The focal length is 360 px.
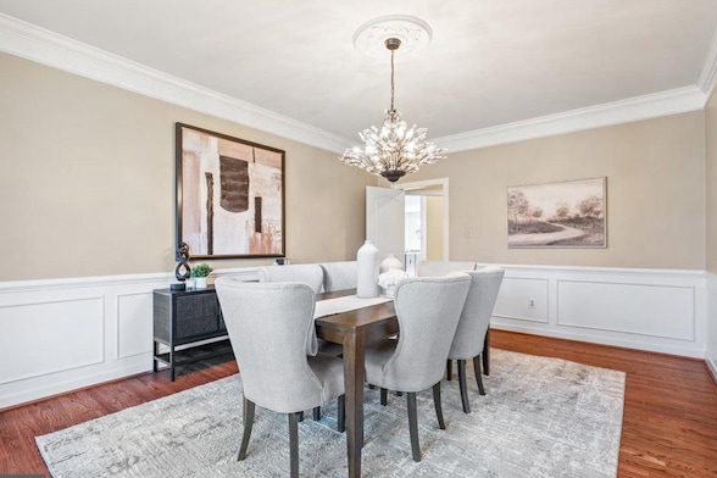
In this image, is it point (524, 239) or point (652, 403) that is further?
point (524, 239)

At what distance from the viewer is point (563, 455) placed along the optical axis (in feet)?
6.33

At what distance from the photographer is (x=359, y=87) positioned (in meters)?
3.47

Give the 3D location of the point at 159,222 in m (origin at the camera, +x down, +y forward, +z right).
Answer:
(-0.15, 3.24, -1.80)

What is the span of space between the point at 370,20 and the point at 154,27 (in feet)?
4.91

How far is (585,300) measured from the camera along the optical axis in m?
4.18

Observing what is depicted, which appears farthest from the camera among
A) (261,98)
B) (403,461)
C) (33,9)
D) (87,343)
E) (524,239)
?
(524,239)

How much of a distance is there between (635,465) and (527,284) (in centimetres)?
285

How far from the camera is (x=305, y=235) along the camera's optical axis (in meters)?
4.66

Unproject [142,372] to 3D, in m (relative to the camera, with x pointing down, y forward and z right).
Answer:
(1.17, 3.14, -1.89)

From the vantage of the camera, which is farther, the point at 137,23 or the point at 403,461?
the point at 137,23

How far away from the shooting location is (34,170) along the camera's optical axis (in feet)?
8.35

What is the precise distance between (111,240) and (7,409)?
1.30m

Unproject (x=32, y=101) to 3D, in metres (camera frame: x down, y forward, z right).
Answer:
(-0.98, 2.55, -2.32)

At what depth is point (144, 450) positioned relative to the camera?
6.30 ft

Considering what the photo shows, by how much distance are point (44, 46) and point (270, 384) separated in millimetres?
2936

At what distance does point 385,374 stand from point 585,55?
2910 millimetres

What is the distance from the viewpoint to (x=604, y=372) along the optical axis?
3186 millimetres

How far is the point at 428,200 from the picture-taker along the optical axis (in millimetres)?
7998

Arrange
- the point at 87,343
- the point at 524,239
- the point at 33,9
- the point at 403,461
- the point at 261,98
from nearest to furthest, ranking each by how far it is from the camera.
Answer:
1. the point at 403,461
2. the point at 33,9
3. the point at 87,343
4. the point at 261,98
5. the point at 524,239

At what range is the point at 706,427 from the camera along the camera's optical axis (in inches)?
89.4

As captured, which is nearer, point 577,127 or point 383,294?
point 383,294

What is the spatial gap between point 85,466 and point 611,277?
4747mm
